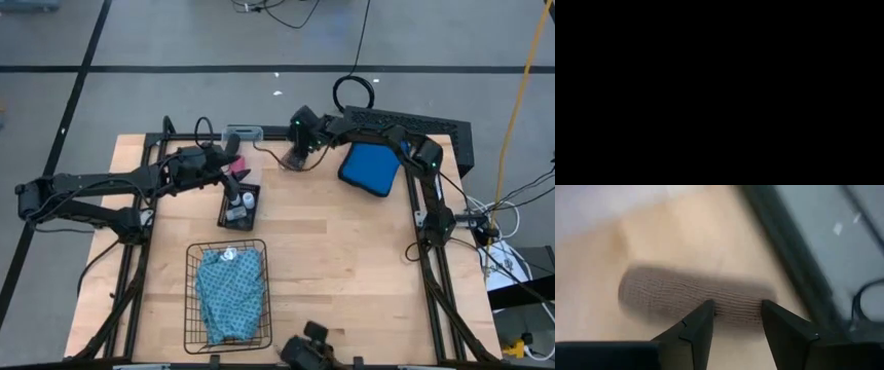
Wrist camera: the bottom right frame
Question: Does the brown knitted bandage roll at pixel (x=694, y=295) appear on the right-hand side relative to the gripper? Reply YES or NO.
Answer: NO

